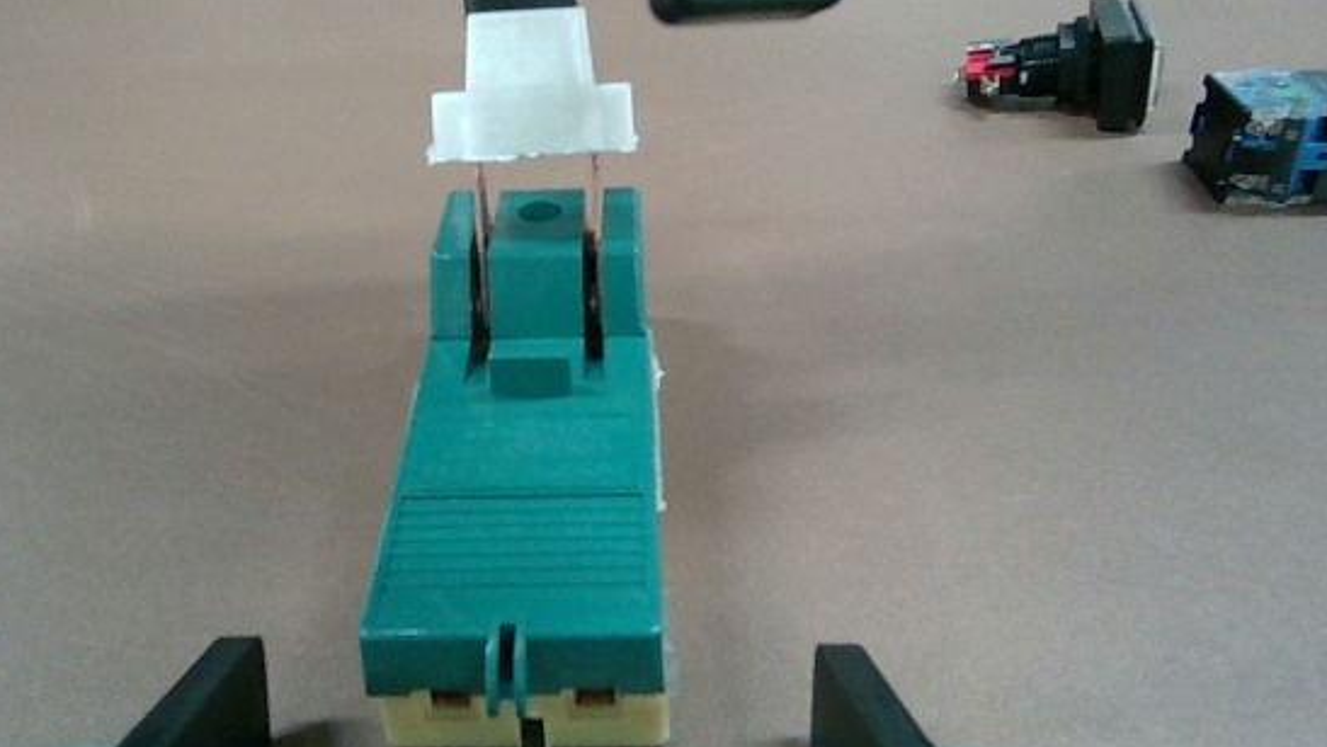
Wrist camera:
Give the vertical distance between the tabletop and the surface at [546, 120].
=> approx. 2.6 inches
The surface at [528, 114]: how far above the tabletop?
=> approx. 2.6 inches
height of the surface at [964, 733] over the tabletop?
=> approx. 0.0 inches
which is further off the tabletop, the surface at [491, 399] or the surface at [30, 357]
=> the surface at [491, 399]
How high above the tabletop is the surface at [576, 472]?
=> approx. 1.3 inches
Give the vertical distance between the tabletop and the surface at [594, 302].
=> approx. 1.5 inches
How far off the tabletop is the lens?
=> approx. 5.5 inches
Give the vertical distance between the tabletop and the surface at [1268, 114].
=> approx. 1.1 inches
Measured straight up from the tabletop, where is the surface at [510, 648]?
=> approx. 1.1 inches
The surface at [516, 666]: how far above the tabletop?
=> approx. 1.1 inches
